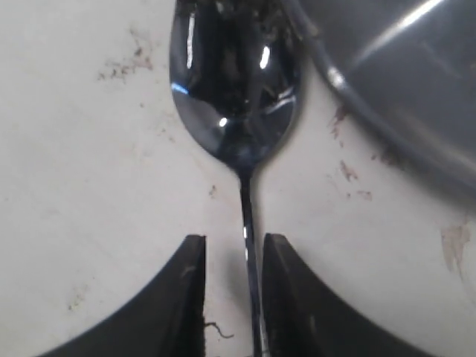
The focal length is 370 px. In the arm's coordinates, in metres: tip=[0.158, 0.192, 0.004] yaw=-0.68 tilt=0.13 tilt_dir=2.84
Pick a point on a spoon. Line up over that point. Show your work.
Spoon: at (235, 74)
Spot straight below the gripper: (239, 235)
Gap right in the image ≈ -0.002 m
Gap up in the image ≈ 0.058 m
Image right, in the arm's axes = (cos(yaw), sin(yaw)) = (cos(-0.68), sin(-0.68)) = (0.778, -0.629)
Image up, in the arm's axes = (-sin(yaw), cos(yaw)) = (0.629, 0.778)
Move = gap right × image right + gap up × image up = -0.002 × (0.778, -0.629) + 0.058 × (0.629, 0.778) = (0.035, 0.046) m
Target = tip + move = (0.158, 0.192) + (0.035, 0.046) = (0.193, 0.238) m
Distance to move = √(0.035² + 0.046²) = 0.058 m
Lined up before moving (within 0.02 m)? 0.058 ≥ 0.02, so no
